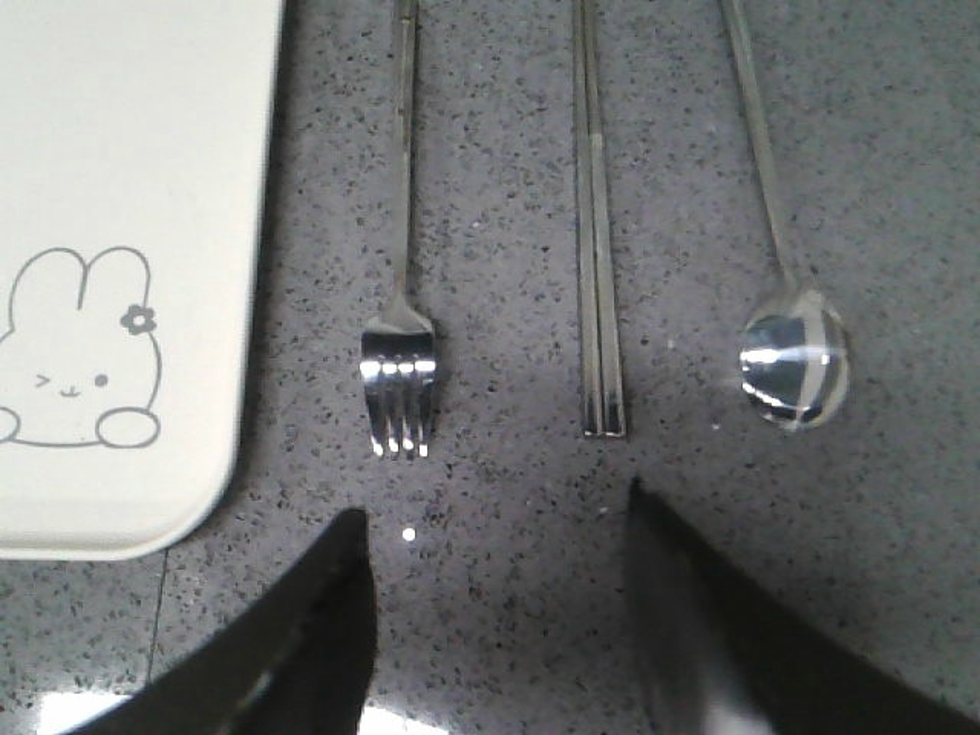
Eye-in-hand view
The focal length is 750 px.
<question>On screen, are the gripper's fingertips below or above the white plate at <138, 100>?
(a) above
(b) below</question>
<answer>b</answer>
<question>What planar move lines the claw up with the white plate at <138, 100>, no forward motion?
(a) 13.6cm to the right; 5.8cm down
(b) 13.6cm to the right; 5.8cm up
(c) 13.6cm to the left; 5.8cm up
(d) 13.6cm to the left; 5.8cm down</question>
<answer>c</answer>
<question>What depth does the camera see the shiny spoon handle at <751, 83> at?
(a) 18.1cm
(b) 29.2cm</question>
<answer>b</answer>
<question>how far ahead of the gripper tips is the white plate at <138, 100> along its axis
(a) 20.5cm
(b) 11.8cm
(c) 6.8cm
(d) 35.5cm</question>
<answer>a</answer>
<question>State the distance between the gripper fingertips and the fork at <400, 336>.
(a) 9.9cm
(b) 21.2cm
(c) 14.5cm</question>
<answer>c</answer>
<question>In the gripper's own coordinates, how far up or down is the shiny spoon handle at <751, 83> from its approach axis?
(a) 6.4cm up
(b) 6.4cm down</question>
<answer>a</answer>
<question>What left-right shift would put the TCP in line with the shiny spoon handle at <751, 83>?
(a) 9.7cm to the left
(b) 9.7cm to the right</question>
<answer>b</answer>
